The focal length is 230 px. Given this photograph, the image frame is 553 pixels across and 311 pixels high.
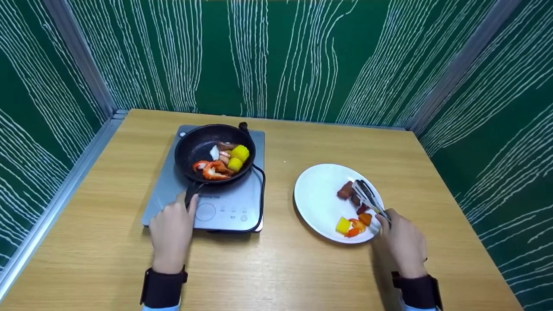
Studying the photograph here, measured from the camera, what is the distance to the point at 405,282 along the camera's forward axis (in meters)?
0.437

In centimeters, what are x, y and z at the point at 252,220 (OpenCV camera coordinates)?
(-3.2, 15.0, 54.5)

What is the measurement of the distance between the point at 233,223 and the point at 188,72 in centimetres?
52.7

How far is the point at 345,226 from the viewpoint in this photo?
58.4cm

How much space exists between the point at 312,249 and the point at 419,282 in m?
0.220

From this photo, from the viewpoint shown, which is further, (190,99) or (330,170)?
(190,99)

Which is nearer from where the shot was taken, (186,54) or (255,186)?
(255,186)

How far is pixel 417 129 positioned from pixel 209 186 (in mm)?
867

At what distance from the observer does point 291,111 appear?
0.902 metres

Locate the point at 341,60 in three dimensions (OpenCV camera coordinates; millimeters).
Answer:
(278, -359, 842)

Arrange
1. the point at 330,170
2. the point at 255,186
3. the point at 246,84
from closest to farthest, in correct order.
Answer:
the point at 255,186
the point at 330,170
the point at 246,84

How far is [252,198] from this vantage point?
0.587 m

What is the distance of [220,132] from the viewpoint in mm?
680

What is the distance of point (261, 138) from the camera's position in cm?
73.5

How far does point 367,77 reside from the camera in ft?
2.583

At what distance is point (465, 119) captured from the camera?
2.444 ft

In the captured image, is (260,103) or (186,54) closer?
(186,54)

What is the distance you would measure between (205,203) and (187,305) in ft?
0.697

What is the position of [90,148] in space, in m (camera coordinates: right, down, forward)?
(-0.580, -0.031, 0.754)

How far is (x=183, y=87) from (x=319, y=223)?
63.9 centimetres

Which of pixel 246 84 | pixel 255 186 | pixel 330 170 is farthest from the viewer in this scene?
pixel 246 84

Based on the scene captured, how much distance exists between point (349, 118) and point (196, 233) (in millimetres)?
721

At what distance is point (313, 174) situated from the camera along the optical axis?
678 mm
